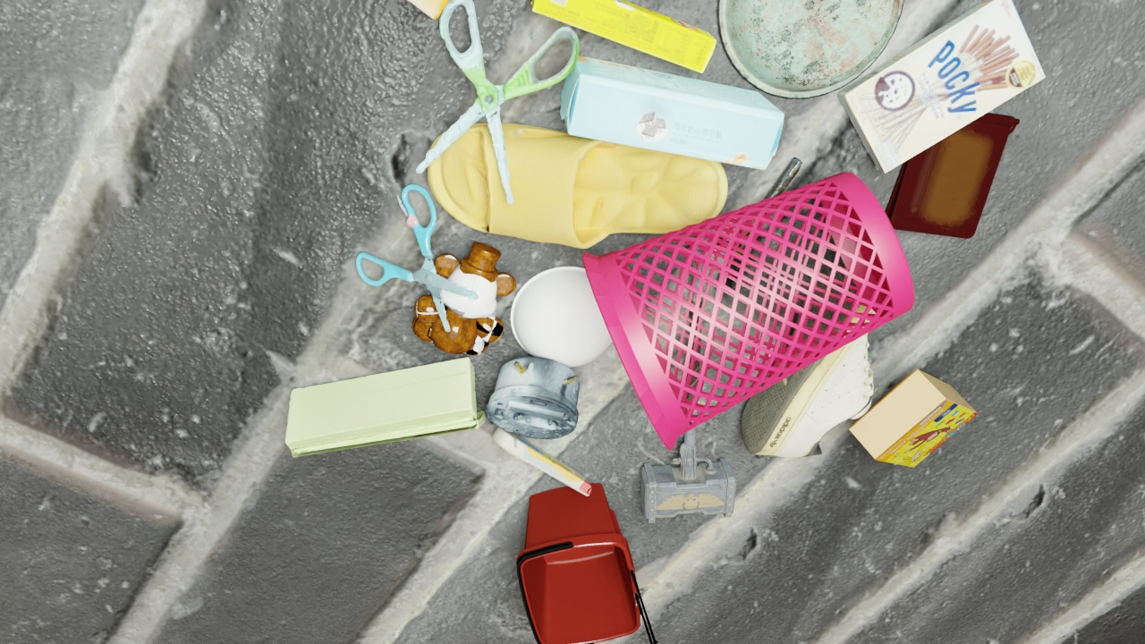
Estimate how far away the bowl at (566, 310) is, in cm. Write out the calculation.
Opposite edges: (542, 271), (579, 367)
Real span across the line of sight ~ 9.9 cm
Span in pixels = sqrt((579 - 542)**2 + (367 - 271)**2) = 103 px
Focal length ~ 820 px
Distance from the camera = focal length * real span / span in pixels = 820 * 9.9 / 103 = 78.8 cm
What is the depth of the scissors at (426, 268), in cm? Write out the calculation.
Opposite edges: (355, 263), (451, 329)
Real span across the line of sight ~ 10.5 cm
Span in pixels = sqrt((451 - 355)**2 + (329 - 263)**2) = 116 px
Distance from the camera = focal length * real span / span in pixels = 820 * 10.5 / 116 = 74.2 cm
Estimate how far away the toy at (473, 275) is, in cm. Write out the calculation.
Opposite edges: (474, 242), (474, 355)
Real span across the line of sight ~ 10.6 cm
Span in pixels = 355 - 242 = 113 px
Distance from the camera = focal length * real span / span in pixels = 820 * 10.6 / 113 = 76.9 cm
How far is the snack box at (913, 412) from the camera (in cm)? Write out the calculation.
Opposite edges: (871, 456), (952, 387)
Real span across the line of sight ~ 10.9 cm
Span in pixels = sqrt((952 - 871)**2 + (456 - 387)**2) = 106 px
Distance from the camera = focal length * real span / span in pixels = 820 * 10.9 / 106 = 84.3 cm
